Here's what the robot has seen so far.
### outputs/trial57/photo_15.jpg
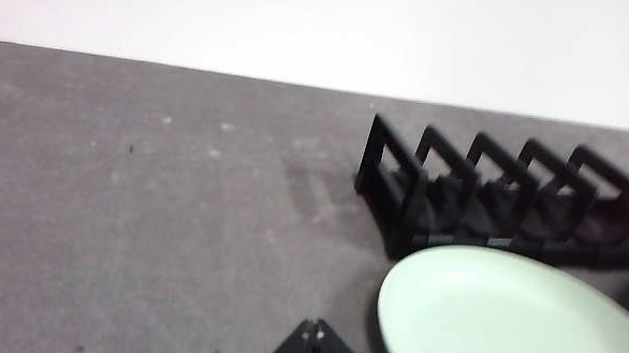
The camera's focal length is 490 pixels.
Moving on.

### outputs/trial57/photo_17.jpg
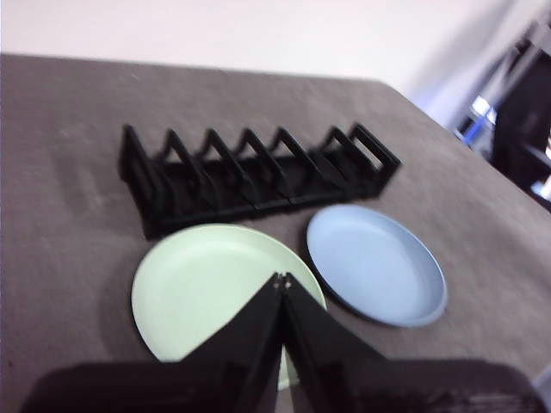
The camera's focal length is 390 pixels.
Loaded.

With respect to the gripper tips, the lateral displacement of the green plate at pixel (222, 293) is 0.065 meters left.
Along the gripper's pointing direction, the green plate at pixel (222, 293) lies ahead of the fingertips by 0.252 meters.
